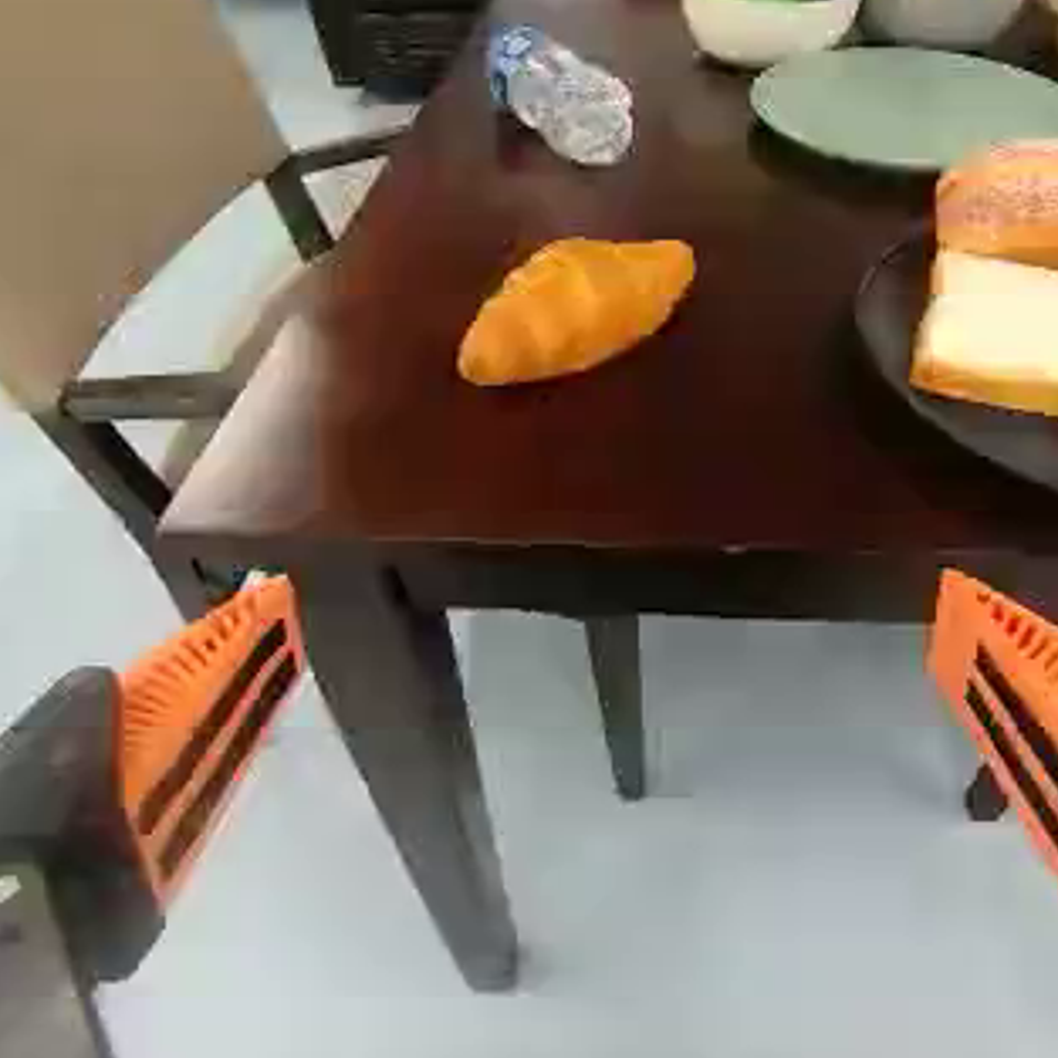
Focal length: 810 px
With x increasing rightward, is the step dx from the image centre to the black plate located at (1032, 444) positive?
yes
Which side of the frame should the arm head for if it wants to touch the white bowl located at (738, 32): right or left?
right
